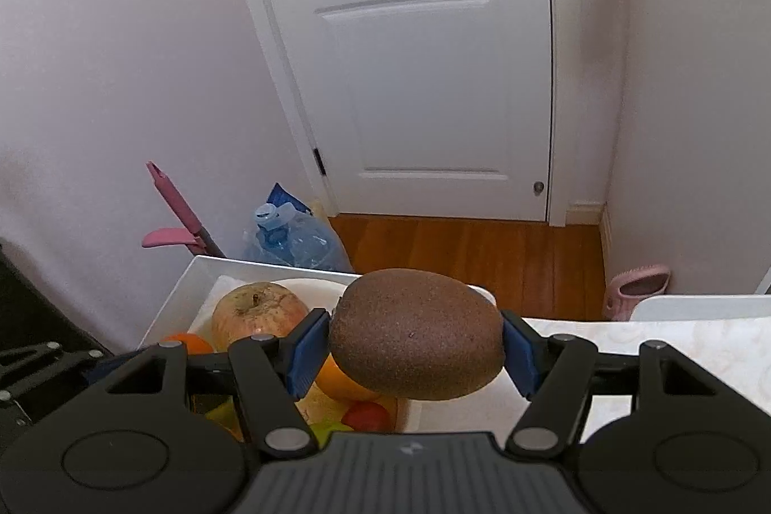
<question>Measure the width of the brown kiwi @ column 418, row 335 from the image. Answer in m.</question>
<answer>That'd be about 0.052 m.</answer>
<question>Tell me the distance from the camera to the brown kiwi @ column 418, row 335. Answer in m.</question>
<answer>About 0.115 m from the camera.</answer>
